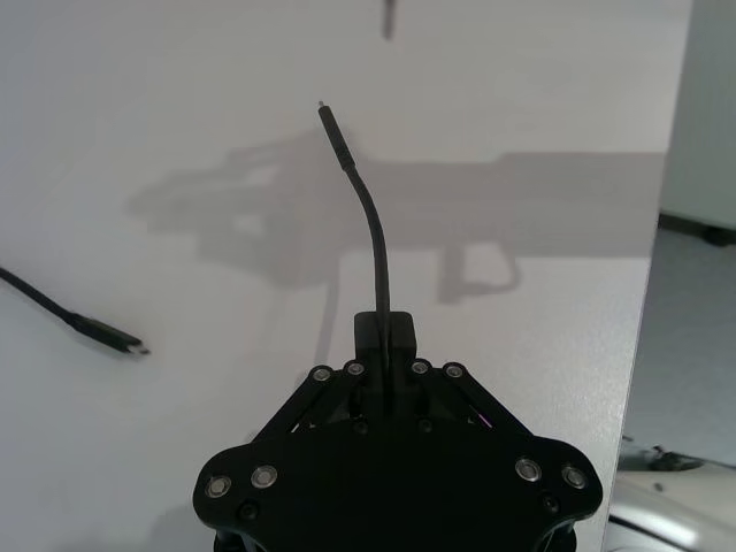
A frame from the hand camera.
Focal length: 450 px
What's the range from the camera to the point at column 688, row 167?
105.4 cm
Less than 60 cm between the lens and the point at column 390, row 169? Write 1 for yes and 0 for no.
1
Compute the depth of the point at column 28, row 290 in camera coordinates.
21.7 cm
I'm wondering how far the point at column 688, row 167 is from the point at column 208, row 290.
120.9 cm
